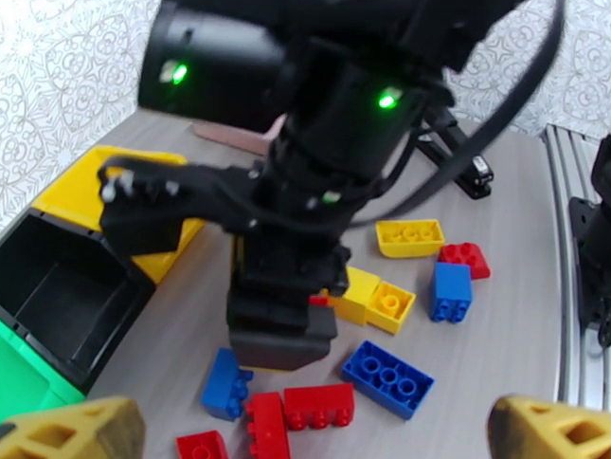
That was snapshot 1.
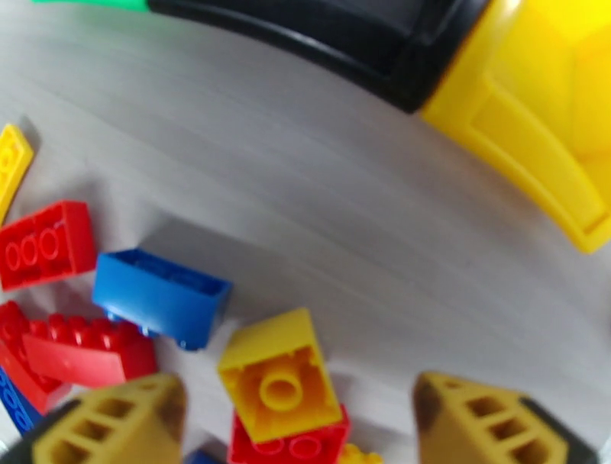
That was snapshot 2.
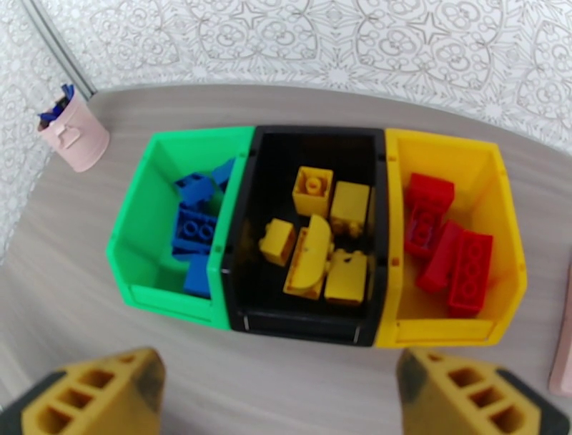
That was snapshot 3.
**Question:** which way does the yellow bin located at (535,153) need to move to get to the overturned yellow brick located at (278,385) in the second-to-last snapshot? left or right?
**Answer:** left

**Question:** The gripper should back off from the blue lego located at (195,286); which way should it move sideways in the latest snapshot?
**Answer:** right

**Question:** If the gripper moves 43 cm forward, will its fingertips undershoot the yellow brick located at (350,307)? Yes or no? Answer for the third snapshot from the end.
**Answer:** no

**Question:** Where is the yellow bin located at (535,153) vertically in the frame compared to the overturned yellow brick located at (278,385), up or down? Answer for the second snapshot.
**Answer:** up

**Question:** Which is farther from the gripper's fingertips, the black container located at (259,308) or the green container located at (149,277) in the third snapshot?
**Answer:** the green container

